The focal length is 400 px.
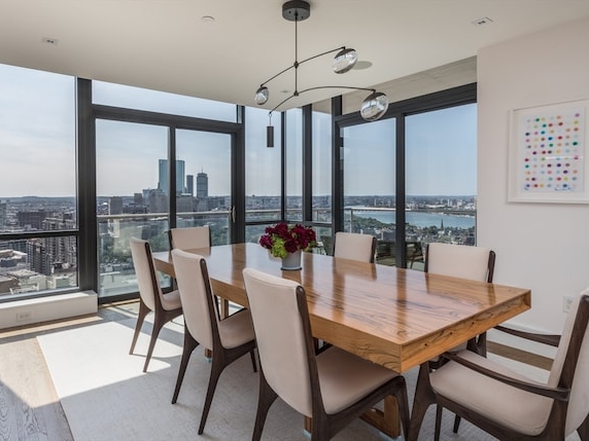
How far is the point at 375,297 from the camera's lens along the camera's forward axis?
1.96 metres

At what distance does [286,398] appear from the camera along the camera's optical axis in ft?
5.45

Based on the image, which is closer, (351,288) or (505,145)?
(351,288)

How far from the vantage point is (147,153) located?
497 cm

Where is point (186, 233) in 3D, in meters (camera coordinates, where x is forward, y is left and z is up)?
(3.98, 1.08, -0.13)

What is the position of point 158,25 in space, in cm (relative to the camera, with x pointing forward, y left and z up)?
(292, 100, 143)

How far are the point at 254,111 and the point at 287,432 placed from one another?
181 inches

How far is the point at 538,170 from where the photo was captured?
10.2 ft

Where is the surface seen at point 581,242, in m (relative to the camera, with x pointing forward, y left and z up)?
(2.90, -2.13, -0.16)

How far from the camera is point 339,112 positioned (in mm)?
5139

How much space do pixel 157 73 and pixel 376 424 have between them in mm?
3664

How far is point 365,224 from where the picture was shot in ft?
16.2

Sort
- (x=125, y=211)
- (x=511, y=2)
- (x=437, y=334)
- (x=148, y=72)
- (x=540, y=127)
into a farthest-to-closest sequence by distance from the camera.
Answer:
(x=125, y=211) > (x=148, y=72) > (x=540, y=127) > (x=511, y=2) > (x=437, y=334)

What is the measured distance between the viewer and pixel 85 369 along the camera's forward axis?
2.95 meters

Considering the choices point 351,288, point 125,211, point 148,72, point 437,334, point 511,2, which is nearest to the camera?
point 437,334

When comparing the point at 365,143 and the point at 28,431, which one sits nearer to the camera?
the point at 28,431

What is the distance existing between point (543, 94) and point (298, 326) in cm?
286

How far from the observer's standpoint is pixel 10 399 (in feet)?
8.27

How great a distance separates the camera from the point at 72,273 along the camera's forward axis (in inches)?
177

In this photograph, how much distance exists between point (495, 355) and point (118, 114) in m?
4.61

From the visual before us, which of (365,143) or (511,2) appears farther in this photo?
(365,143)

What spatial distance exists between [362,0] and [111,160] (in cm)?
344

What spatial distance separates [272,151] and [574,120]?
400 cm
